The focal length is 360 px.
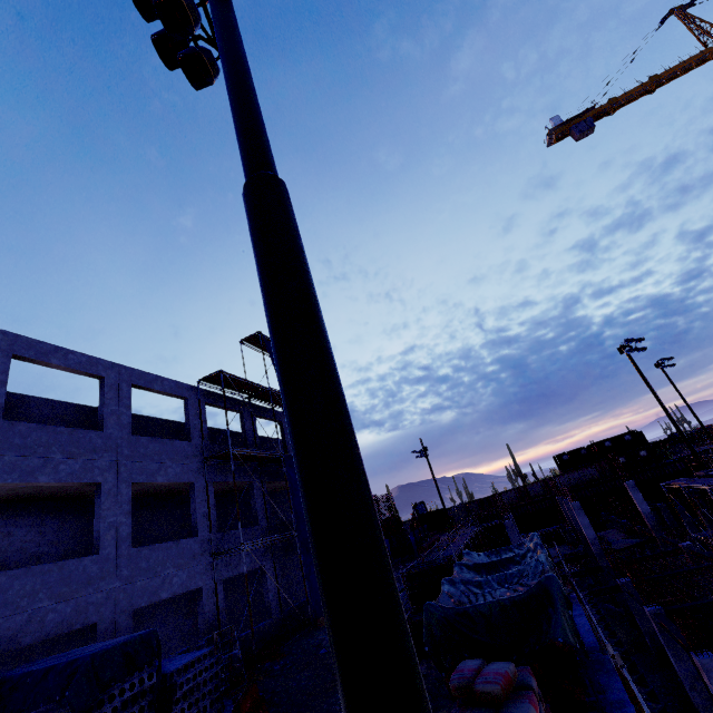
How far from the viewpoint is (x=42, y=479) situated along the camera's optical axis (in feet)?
34.8

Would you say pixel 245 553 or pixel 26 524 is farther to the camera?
pixel 245 553

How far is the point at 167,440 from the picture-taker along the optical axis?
15164mm

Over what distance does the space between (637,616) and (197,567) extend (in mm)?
23069

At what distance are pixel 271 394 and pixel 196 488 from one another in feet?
25.0

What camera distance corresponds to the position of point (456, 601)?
286 inches

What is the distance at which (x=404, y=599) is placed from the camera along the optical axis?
1599 cm

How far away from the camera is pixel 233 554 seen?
15.7m

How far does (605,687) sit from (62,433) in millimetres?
15090

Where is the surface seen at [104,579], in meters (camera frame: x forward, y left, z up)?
(10.98, 7.77, -6.88)

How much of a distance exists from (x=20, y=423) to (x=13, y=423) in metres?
0.17

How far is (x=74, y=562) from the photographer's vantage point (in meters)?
10.5

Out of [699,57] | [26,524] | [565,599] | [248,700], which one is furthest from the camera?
[699,57]

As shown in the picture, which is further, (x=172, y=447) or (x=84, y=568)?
(x=172, y=447)

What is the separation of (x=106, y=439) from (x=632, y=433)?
66.1m

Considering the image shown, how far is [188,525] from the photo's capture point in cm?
1911

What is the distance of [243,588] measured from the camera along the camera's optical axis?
20.7 meters

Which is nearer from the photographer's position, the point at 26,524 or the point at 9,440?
the point at 9,440

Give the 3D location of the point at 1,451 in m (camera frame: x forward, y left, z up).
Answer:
(9.98, 9.94, -2.67)

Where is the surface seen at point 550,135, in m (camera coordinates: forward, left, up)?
(54.31, -29.62, 33.69)

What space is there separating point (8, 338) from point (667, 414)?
135 feet

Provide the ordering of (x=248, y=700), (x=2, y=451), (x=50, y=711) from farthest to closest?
1. (x=2, y=451)
2. (x=248, y=700)
3. (x=50, y=711)

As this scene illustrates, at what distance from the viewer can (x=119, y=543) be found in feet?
38.8
